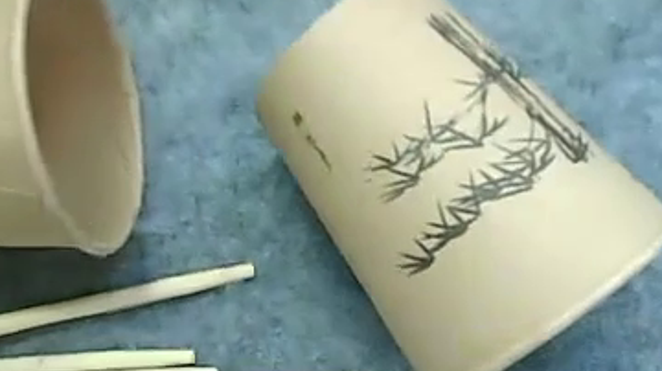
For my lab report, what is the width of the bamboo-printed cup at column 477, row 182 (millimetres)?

59

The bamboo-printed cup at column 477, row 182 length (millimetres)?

87

